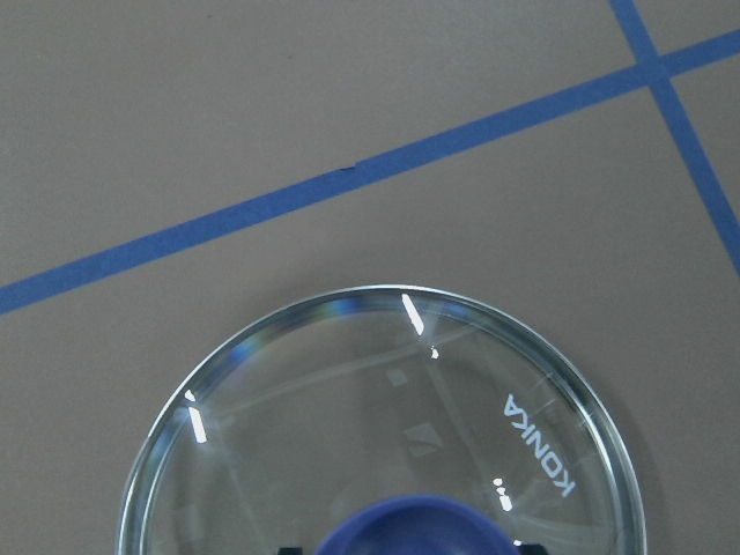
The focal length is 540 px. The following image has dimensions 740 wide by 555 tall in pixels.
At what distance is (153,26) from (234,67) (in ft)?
0.122

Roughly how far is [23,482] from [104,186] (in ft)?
0.371

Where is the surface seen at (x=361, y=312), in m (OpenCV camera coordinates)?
(-0.003, 0.013, 0.204)

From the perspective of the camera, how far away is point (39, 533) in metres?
0.192

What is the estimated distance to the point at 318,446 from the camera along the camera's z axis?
0.198 meters

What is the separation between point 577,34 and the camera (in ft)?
0.738

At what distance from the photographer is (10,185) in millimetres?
206

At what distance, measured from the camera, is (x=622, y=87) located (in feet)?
0.731

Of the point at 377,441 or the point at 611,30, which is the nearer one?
the point at 377,441

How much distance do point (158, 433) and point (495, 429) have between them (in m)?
0.123

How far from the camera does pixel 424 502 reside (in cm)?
16.4

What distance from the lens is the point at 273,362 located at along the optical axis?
20.0cm

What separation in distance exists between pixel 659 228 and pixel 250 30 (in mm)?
184

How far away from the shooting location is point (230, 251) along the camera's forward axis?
0.207 metres

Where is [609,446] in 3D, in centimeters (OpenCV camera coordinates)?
(9.0, 6.3, 20.1)

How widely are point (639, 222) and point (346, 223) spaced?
0.388 ft

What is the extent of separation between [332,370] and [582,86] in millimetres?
155

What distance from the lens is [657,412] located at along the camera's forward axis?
20.7 cm

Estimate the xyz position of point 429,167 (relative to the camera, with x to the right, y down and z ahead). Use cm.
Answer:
(2.4, -4.5, 21.5)

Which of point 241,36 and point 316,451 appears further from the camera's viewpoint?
point 241,36
